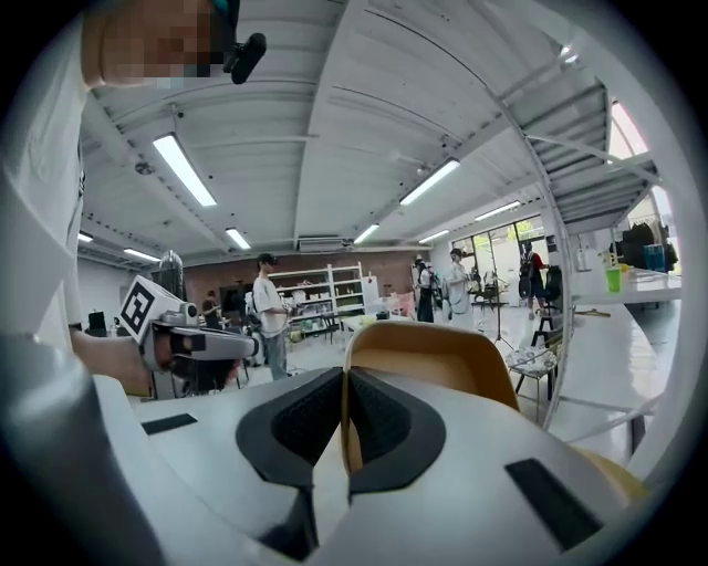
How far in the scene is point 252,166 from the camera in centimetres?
178.1

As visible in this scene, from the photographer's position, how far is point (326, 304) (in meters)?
4.914

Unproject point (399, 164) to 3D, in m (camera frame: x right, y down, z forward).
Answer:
(0.741, -1.865, 2.254)

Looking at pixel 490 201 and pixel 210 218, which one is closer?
pixel 210 218

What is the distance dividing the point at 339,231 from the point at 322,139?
3033 mm

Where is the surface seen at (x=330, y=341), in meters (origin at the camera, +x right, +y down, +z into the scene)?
(-0.561, 1.458, 4.045)

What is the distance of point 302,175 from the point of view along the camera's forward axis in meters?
1.945

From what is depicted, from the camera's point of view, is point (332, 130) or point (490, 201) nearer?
point (332, 130)

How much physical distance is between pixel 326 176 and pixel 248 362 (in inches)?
137.75

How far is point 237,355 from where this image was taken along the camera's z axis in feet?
0.540

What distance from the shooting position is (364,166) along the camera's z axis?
7.402ft

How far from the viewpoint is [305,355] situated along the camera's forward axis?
3235 millimetres

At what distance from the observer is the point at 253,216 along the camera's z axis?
9.883ft

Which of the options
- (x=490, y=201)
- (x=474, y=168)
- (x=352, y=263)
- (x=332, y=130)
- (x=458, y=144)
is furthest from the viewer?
(x=352, y=263)

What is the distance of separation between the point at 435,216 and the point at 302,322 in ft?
15.979

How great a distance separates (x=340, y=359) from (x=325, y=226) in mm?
3192

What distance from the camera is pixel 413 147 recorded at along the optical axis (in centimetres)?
190.1

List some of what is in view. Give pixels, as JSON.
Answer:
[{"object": "thin wall", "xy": [426, 354]}]
